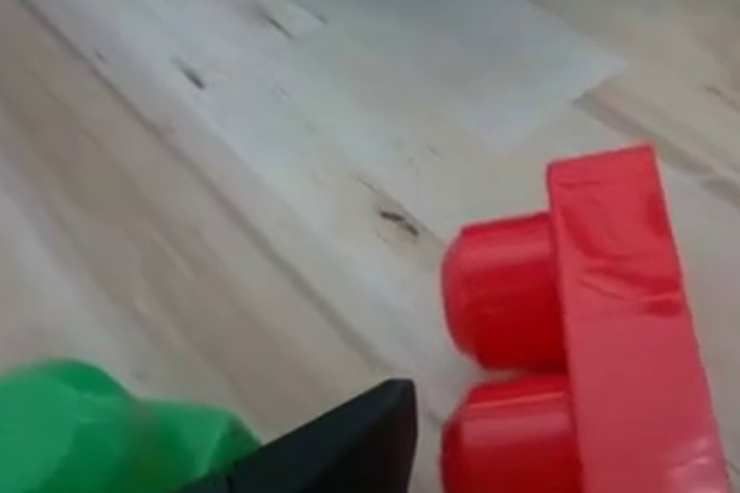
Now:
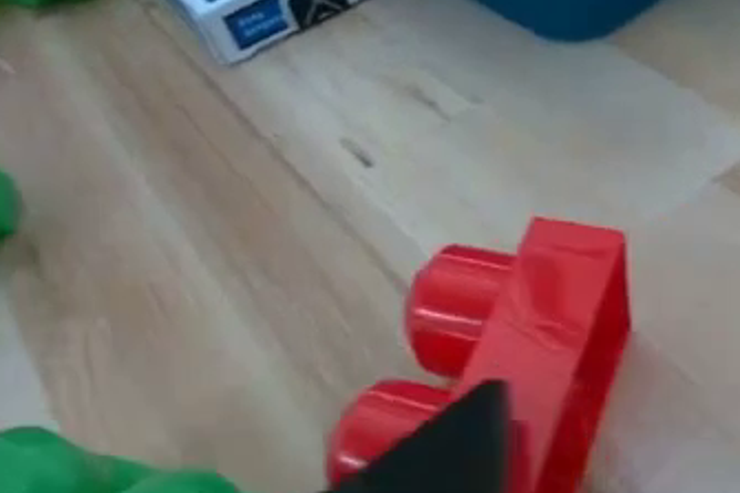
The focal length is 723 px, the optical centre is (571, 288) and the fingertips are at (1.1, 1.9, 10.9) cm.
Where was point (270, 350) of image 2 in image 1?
[78, 280]
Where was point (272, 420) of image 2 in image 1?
[79, 353]
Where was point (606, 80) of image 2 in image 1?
[465, 2]
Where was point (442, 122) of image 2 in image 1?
[287, 41]
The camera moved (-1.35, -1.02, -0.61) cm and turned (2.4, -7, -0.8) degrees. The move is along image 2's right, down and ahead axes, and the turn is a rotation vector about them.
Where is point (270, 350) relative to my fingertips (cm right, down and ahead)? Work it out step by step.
In image 1: (78, 280)
Lens distortion: small
Without the rotation = (78, 280) rotated by (-2.4, 7, 0.8) degrees = (198, 304)
Parallax in x = 198 - 270 = -72 px
Pixels from centre = 198 - 571 = -373 px
Depth = (focal length * move right - pixels from centre * move ahead) / parallax = (723 * (-1.35) - (-373) * (-0.61)) / (-72) = (-976.05 - 227.53) / (-72) = -1203.58 / (-72) = 16.7 cm
Right of the camera = (x - centre x) * depth / focal length = (270 - 571) * 16.7 / 723 = -7.0 cm
Down from the camera = (y - centre y) * depth / focal length = (350 - 288) * 16.7 / 723 = 1.4 cm
From the fingertips = (right, down, depth) - fingertips = (-7.0, 1.4, 16.7) - (1.1, 1.9, 10.9) = (-8.1, -0.5, 5.8) cm
Between the fingers? no
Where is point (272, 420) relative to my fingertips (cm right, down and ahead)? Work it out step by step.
In image 1: (79, 353)
Lens distortion: small
Without the rotation = (79, 353) rotated by (-2.4, 7, 0.8) degrees = (196, 372)
Parallax in x = 196 - 272 = -76 px
Pixels from centre = 196 - 571 = -375 px
Depth = (focal length * move right - pixels from centre * move ahead) / parallax = (723 * (-1.35) - (-375) * (-0.61)) / (-76) = (-976.05 - 228.75) / (-76) = -1204.8 / (-76) = 15.9 cm
Right of the camera = (x - centre x) * depth / focal length = (272 - 571) * 15.9 / 723 = -6.6 cm
Down from the camera = (y - centre y) * depth / focal length = (420 - 288) * 15.9 / 723 = 2.9 cm
From the fingertips = (right, down, depth) - fingertips = (-6.6, 2.9, 15.9) - (1.1, 1.9, 10.9) = (-7.7, 1.0, 5.0) cm
Between the fingers? no
